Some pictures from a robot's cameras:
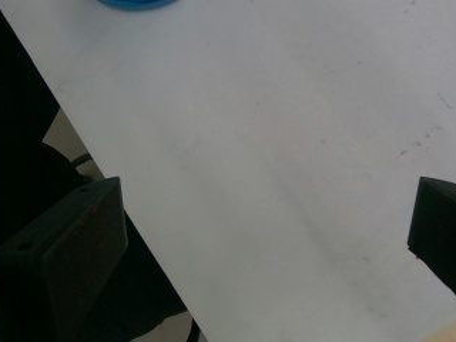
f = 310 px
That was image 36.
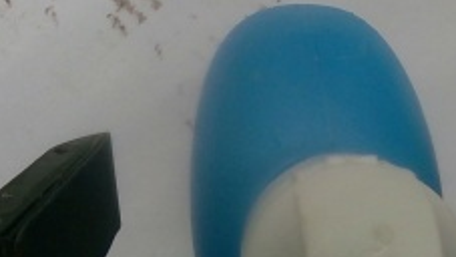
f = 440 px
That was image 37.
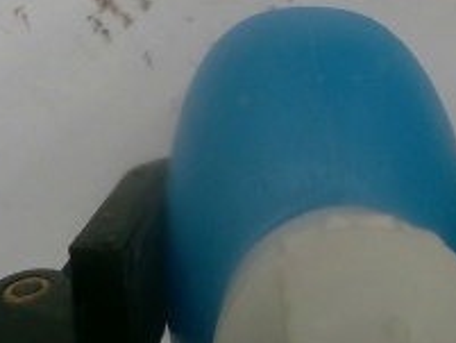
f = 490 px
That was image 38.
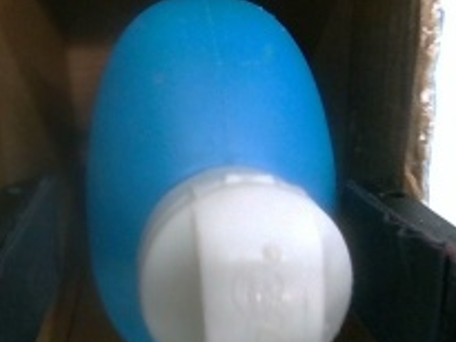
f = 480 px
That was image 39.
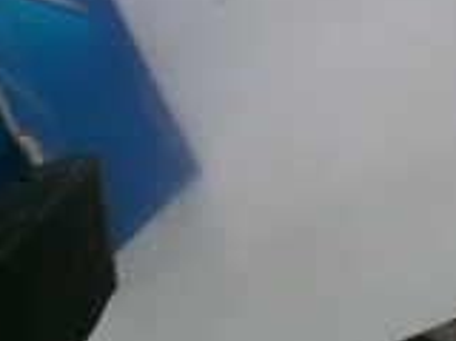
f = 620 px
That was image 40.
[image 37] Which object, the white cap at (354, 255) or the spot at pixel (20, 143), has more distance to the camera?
The farther one is the spot at pixel (20, 143).
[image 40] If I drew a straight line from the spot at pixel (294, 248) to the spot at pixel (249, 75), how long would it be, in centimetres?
Roughly 10 centimetres in a straight line.
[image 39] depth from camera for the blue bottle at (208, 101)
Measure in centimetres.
8 centimetres from the camera.
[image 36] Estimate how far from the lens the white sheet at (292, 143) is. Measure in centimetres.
I'd estimate 24 centimetres.
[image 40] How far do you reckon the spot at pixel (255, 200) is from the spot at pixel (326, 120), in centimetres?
Close to 6 centimetres.
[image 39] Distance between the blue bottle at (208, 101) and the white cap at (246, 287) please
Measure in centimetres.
Looks like 3 centimetres.
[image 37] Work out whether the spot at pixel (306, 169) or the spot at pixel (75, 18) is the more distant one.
The spot at pixel (75, 18) is more distant.
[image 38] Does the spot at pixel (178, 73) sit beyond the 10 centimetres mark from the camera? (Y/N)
Y
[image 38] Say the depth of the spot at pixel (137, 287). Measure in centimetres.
It's about 8 centimetres away.
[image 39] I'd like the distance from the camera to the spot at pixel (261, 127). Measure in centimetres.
8 centimetres.
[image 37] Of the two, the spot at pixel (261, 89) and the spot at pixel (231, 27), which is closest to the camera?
The spot at pixel (261, 89), it seems.
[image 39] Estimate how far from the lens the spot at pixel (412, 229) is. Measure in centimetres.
Its depth is about 8 centimetres.
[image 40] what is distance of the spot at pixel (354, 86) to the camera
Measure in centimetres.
33 centimetres.
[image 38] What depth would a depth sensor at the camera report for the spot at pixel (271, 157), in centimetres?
Somewhere near 8 centimetres.
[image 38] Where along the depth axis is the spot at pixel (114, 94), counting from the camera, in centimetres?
It's roughly 24 centimetres from the lens.
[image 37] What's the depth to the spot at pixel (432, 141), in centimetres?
Around 24 centimetres.
